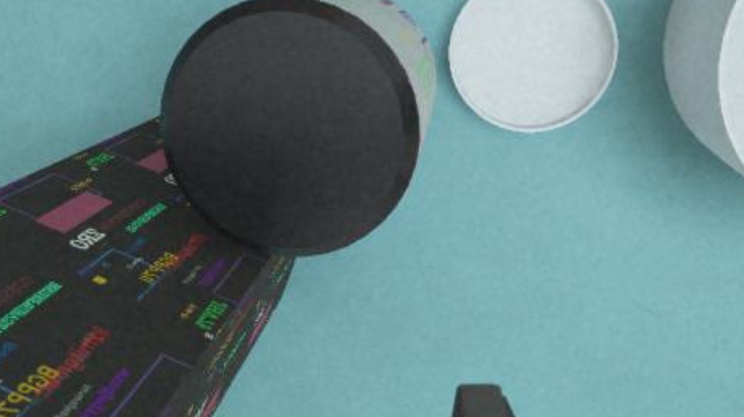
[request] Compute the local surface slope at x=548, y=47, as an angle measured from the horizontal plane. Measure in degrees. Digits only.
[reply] 0
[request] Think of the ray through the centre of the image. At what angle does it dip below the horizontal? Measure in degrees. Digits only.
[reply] 71
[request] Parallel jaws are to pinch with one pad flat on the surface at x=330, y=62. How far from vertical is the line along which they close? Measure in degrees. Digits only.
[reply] 0
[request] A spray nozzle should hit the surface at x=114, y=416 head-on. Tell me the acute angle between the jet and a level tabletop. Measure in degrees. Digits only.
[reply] 0
